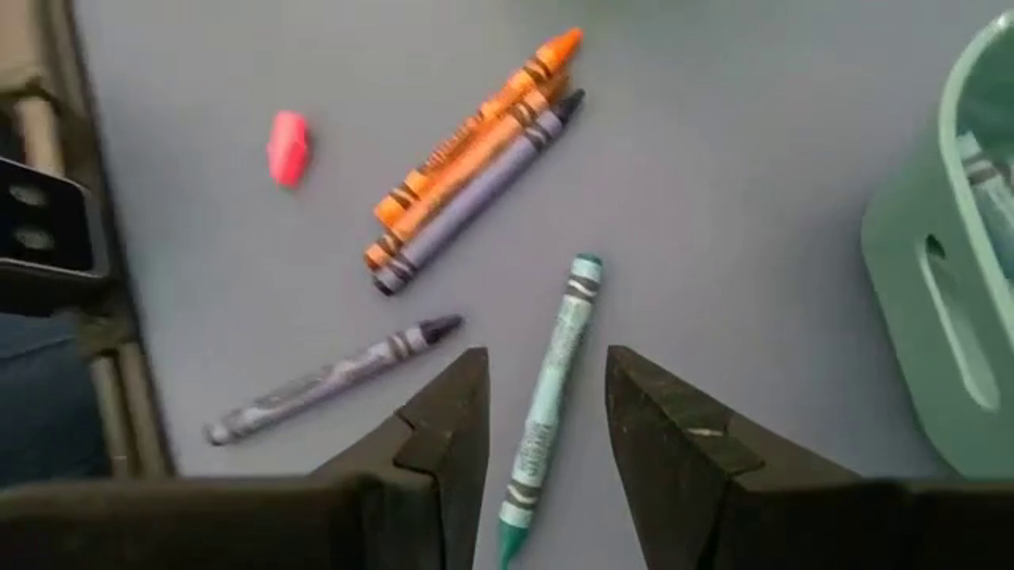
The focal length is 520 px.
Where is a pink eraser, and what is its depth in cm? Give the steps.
Location: (287, 143)
Edge pixels: (287, 111), (287, 186)
Span in pixels = 186 - 111 = 75 px
Actual span ≈ 2.7 cm
Depth = focal length × actual span / span in pixels = 520 × 2.7 / 75 = 18.7 cm
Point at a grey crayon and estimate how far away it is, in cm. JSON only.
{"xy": [311, 388], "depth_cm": 16.9}
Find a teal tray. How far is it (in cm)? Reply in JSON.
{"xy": [941, 285], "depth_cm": 10.1}
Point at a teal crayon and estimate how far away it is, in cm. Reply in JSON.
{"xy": [533, 456], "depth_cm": 14.7}
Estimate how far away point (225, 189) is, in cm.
19.8
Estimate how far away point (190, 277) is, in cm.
19.3
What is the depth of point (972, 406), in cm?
9.9
